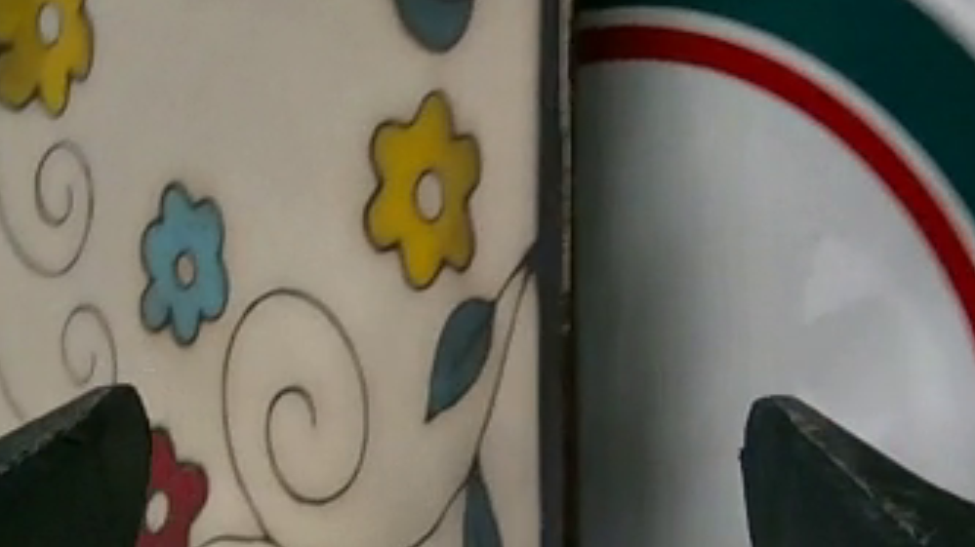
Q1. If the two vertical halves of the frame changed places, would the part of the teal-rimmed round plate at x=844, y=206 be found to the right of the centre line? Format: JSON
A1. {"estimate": "no"}

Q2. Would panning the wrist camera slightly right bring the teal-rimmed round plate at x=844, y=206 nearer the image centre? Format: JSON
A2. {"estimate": "yes"}

